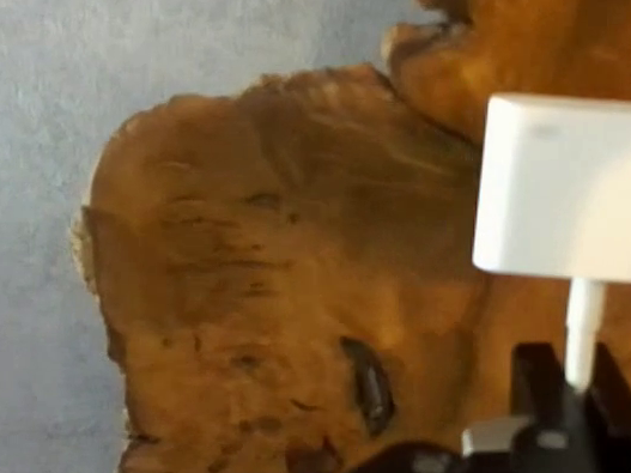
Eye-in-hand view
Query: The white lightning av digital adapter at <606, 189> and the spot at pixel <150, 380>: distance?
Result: 11.8 cm.
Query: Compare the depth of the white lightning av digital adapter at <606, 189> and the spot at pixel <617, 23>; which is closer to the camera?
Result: The white lightning av digital adapter at <606, 189>.
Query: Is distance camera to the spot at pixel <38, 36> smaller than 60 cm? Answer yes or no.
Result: Yes.
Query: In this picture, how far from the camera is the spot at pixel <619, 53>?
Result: 19.0 cm.
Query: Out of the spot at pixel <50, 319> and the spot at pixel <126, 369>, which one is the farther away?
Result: The spot at pixel <50, 319>.
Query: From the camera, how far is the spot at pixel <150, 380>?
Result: 20.4 cm.
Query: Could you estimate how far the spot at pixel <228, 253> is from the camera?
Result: 20.4 cm.
